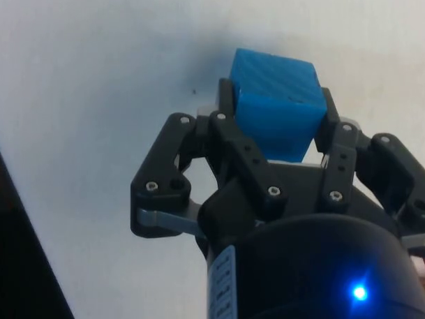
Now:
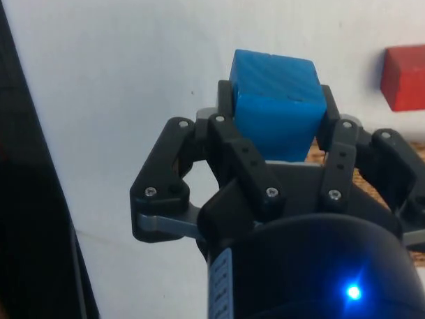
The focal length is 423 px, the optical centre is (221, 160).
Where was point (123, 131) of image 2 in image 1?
[138, 277]
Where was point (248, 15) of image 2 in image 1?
hidden
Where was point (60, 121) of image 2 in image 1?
[72, 270]
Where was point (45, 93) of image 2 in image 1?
[57, 249]
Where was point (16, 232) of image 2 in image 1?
[24, 290]
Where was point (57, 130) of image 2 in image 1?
[69, 277]
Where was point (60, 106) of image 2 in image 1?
[72, 258]
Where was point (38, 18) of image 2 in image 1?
[49, 190]
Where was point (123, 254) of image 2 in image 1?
out of view
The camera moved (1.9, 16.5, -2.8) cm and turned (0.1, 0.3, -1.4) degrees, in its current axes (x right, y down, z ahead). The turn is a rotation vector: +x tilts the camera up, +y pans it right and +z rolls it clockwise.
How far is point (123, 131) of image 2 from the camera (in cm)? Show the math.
Same point in image 1: (138, 277)
Lens distortion: small
With the camera's turn undone = (138, 277) rotated by (-0.1, -0.3, 1.4) degrees = (133, 276)
Shift in y = 276 − 131 = 145 px
Pixels from centre = 276 − 160 = 116 px
Depth = (focal length × move down − pixels from centre × move ahead) / shift = (423 × 16.5 − 116 × (-2.8)) / 145 = (6979.5 − (-324.8)) / 145 = 7304.3 / 145 = 50.4 cm
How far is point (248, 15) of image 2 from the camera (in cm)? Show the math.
Same point in image 1: hidden, so can't triangulate
Depth ≈ 41.4 cm
